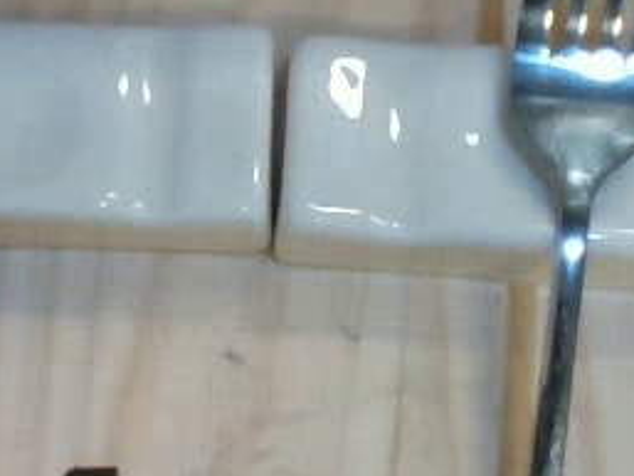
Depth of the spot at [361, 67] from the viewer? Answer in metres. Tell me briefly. 0.293 metres.
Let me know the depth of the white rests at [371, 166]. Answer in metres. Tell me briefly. Around 0.289 metres.
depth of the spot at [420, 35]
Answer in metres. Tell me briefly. It's 0.312 metres away.
